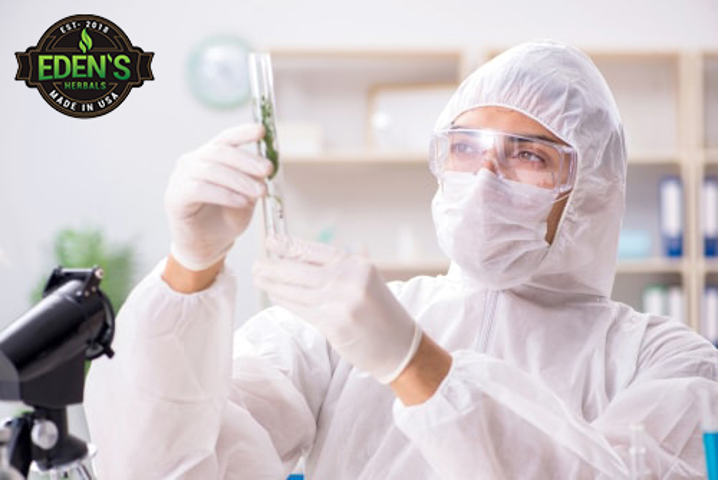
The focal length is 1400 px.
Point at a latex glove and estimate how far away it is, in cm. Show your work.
Position in the image: (341, 303)
Endpoints: (267, 246), (411, 358)
Span in pixels = sqrt((411 - 267)**2 + (358 - 246)**2) = 182 px
Physical span ~ 17.5 cm
Depth = focal length * physical span / span in pixels = 1400 * 17.5 / 182 = 134.6 cm
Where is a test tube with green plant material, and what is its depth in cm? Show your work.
Position in the image: (269, 140)
Endpoints: (259, 53), (277, 234)
Span in pixels = sqrt((277 - 259)**2 + (234 - 53)**2) = 182 px
Physical span ~ 17.7 cm
Depth = focal length * physical span / span in pixels = 1400 * 17.7 / 182 = 136.2 cm
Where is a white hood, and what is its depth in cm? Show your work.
Position in the image: (582, 128)
Endpoints: (527, 45), (608, 295)
Span in pixels = sqrt((608 - 527)**2 + (295 - 45)**2) = 263 px
Physical span ~ 32.1 cm
Depth = focal length * physical span / span in pixels = 1400 * 32.1 / 263 = 170.9 cm
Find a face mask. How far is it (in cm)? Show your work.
Position in the image: (491, 226)
Endpoints: (443, 184), (537, 266)
Span in pixels = sqrt((537 - 443)**2 + (266 - 184)**2) = 125 px
Physical span ~ 15.0 cm
Depth = focal length * physical span / span in pixels = 1400 * 15.0 / 125 = 168.0 cm
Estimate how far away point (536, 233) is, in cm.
169.4
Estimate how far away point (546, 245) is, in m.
1.699
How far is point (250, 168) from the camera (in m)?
1.361
